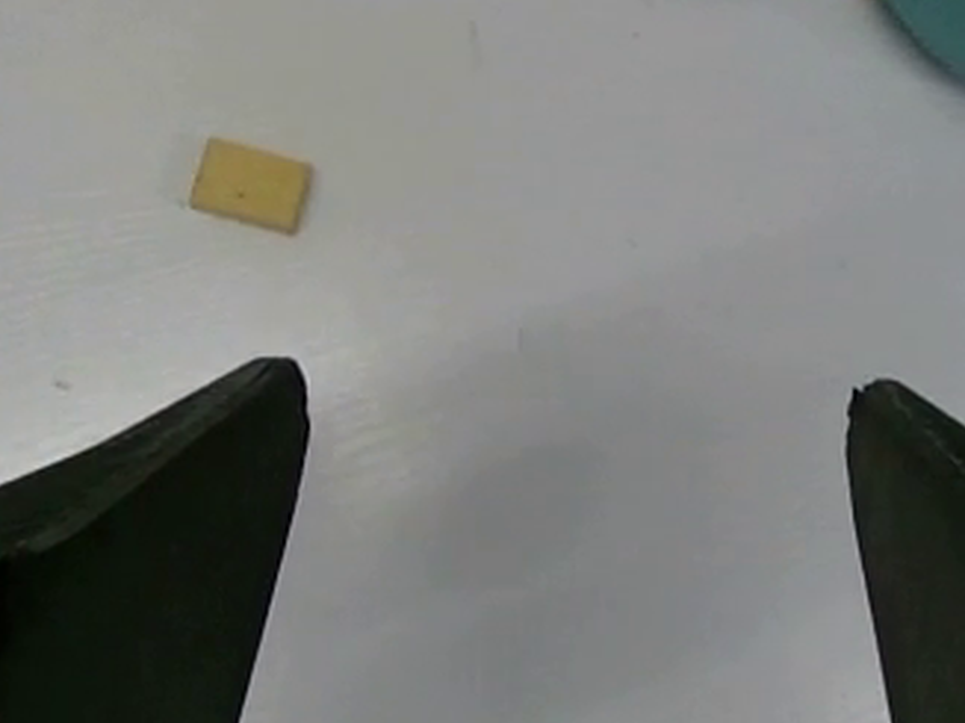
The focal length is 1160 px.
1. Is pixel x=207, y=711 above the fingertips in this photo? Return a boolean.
False
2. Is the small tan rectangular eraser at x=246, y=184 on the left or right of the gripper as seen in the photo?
left
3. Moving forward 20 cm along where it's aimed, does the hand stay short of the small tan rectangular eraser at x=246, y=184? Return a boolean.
False
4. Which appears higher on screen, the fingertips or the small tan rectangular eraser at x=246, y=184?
The small tan rectangular eraser at x=246, y=184
